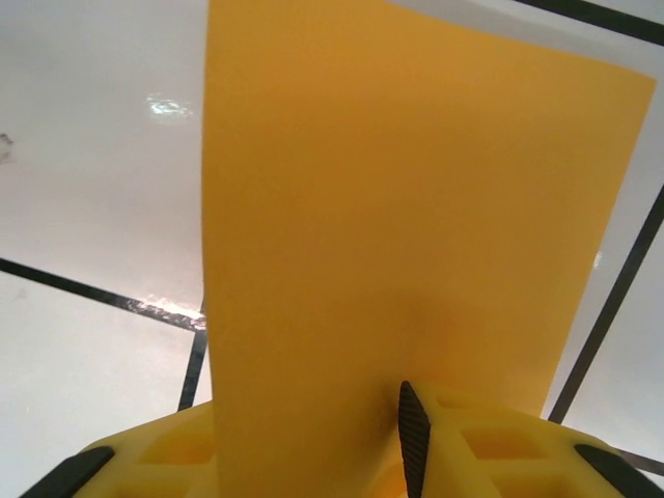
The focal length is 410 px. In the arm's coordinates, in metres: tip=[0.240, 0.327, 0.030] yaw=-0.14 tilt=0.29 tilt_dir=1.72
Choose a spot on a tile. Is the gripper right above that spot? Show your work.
Tile: pixel (90, 370)
Spot straight below the gripper: (345, 365)
Gap right in the image ~ -0.074 m
Gap up in the image ~ -0.003 m
Image right, in the arm's axes = (cos(yaw), sin(yaw)) = (cos(-0.14), sin(-0.14)) = (0.990, -0.140)
Image up, in the arm's axes = (-sin(yaw), cos(yaw)) = (0.140, 0.990)
Move = gap right * image right + gap up * image up = -0.074 * (0.990, -0.140) + (-0.003) * (0.140, 0.990) = (-0.074, 0.007) m
Goal = tip + move = (0.240, 0.327) + (-0.074, 0.007) = (0.166, 0.334) m
Distance to move = sqrt((-0.074)**2 + 0.007**2) = 0.074 m
Lined up (within 0.02 m)? 0.074 >= 0.02, so no
